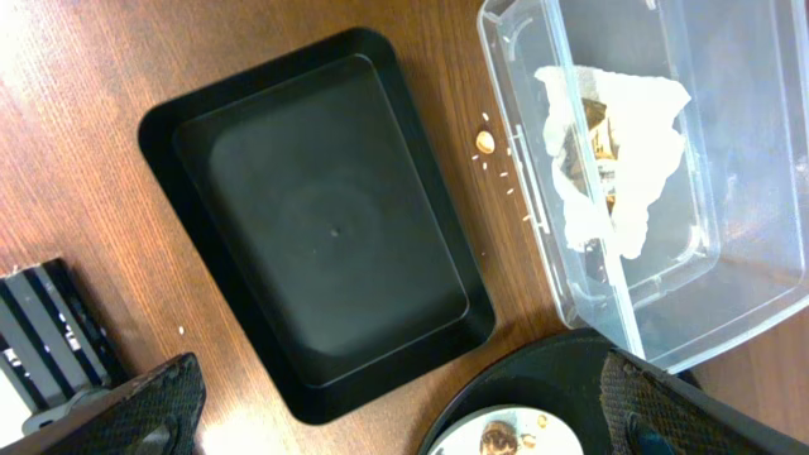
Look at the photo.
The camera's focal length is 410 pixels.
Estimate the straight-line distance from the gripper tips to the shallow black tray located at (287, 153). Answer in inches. 10.6 inches
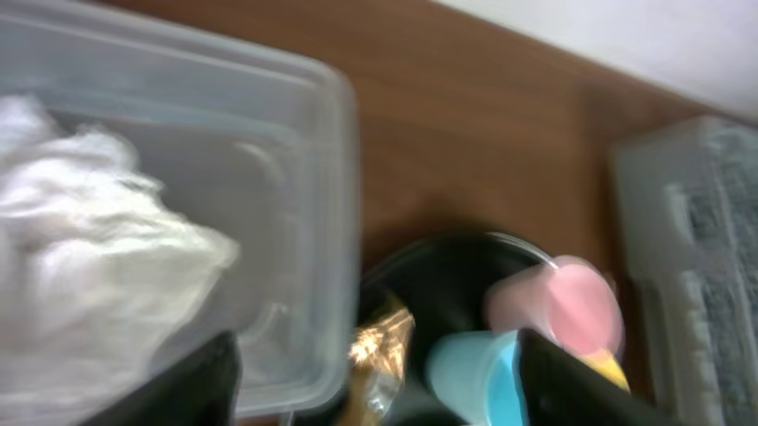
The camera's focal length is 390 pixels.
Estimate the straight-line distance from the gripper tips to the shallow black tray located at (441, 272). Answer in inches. 10.3 inches
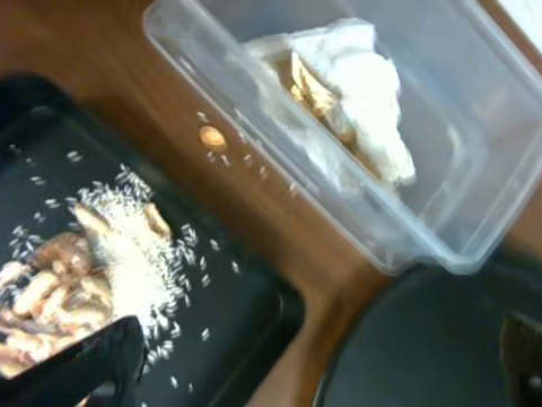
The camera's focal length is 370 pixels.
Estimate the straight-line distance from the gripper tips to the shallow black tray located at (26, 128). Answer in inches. 11.9 inches
